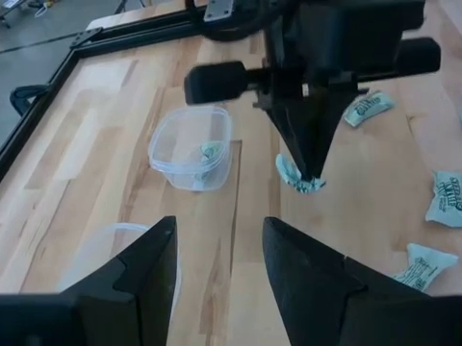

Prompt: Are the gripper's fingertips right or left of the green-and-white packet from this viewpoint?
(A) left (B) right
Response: A

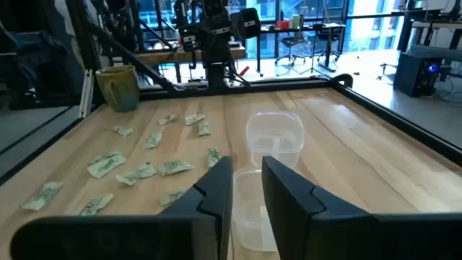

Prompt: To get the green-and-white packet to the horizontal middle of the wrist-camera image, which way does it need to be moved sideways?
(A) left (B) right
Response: B

